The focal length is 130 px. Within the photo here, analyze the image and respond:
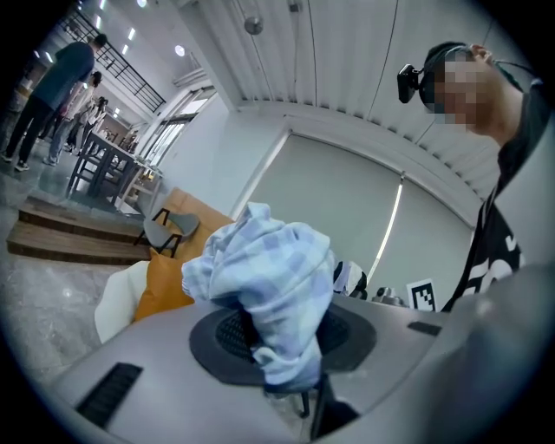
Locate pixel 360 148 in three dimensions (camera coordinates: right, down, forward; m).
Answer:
(1.089, -0.997, 1.451)

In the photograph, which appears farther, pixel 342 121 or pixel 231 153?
pixel 231 153

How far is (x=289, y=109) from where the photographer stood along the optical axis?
1.526 m

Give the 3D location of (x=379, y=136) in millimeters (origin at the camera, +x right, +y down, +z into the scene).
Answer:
(1228, -1060, 1194)

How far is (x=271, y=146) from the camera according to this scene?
1.605m

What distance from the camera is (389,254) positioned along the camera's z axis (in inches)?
47.88

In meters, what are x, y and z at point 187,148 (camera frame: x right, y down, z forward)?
(-1.704, -1.388, 1.958)

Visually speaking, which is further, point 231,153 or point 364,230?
point 231,153

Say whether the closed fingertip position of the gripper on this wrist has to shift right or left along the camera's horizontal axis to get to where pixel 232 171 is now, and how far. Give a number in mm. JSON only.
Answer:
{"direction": "left", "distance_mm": 615}

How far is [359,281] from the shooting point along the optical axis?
0.968 metres

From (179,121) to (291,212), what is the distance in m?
4.504

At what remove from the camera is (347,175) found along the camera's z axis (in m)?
1.500

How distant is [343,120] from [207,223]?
2.155m

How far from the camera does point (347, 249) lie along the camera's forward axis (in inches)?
52.50

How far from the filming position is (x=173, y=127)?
9.538 ft

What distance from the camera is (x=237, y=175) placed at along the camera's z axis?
1571 mm

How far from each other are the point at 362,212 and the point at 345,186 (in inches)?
14.93

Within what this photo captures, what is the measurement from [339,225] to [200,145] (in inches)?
99.20

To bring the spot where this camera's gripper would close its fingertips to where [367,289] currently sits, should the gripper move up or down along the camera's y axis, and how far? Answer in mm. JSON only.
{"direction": "down", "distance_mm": 683}

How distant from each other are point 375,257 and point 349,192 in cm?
82.4

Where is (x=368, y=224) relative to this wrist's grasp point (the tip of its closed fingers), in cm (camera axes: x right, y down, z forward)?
(103.1, -3.8, 123.0)

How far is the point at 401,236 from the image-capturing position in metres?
1.224

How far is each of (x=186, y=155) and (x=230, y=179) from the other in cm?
125.1

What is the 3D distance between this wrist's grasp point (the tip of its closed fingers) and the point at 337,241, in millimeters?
1422

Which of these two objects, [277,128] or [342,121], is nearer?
[342,121]
